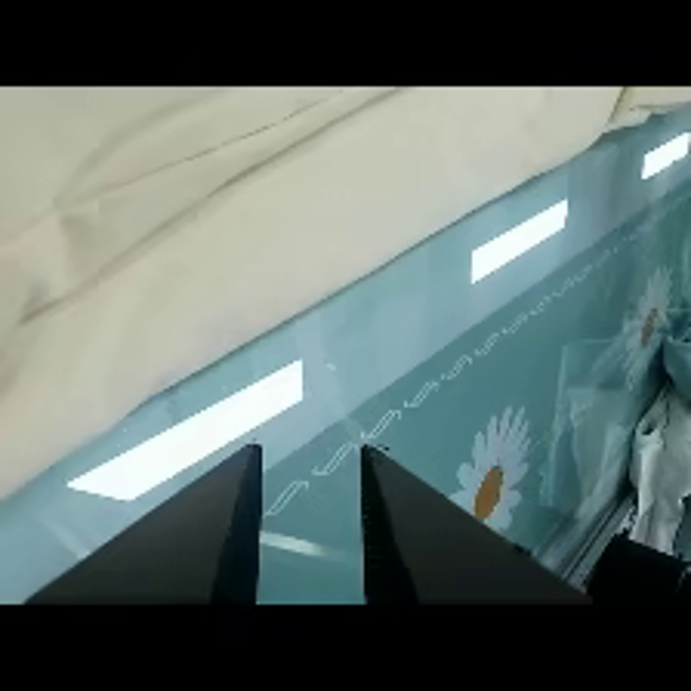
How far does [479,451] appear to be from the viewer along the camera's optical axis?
18.02 inches

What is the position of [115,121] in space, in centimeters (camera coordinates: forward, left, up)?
(20.4, 5.7, 6.5)

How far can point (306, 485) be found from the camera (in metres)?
0.320

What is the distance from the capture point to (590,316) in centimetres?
55.6

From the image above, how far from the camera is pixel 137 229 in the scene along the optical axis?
8.63 inches

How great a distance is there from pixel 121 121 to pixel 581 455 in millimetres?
532

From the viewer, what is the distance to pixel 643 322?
680mm

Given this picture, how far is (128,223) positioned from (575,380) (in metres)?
0.437

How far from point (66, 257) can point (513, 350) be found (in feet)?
1.040

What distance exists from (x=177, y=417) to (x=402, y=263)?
0.136 metres

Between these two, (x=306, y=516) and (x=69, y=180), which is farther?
(x=306, y=516)

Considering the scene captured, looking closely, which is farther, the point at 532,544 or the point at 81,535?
the point at 532,544

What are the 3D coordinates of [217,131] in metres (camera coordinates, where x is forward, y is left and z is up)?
(0.233, 0.033, 0.071)

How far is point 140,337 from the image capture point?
23.0 centimetres

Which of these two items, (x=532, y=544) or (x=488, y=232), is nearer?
(x=488, y=232)

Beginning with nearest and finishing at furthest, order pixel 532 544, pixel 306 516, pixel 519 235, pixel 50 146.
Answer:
pixel 50 146 → pixel 306 516 → pixel 519 235 → pixel 532 544

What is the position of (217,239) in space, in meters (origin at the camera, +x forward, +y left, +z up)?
(0.245, 0.034, 0.039)

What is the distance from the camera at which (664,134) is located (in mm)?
579

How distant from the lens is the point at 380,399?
350mm

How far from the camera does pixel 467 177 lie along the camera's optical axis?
0.360 meters

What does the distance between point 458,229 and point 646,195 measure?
0.296 metres

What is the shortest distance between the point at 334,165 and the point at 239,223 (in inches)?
2.09

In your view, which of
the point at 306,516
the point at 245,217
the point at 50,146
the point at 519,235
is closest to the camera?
the point at 50,146
